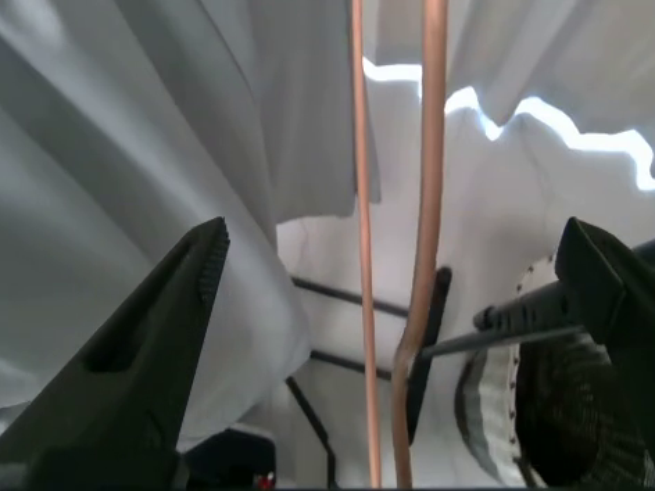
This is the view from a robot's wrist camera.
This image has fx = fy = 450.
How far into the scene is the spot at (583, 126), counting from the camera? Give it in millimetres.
1158 millimetres or so.
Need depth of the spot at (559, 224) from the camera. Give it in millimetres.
About 1122 millimetres from the camera.
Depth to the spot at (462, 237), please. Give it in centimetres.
I'd say 111.8 centimetres.
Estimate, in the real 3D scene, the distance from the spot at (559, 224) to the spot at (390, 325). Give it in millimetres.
It's about 525 millimetres.
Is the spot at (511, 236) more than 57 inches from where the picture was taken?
no
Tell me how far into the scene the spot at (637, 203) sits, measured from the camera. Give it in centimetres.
Estimated at 112.3 centimetres.
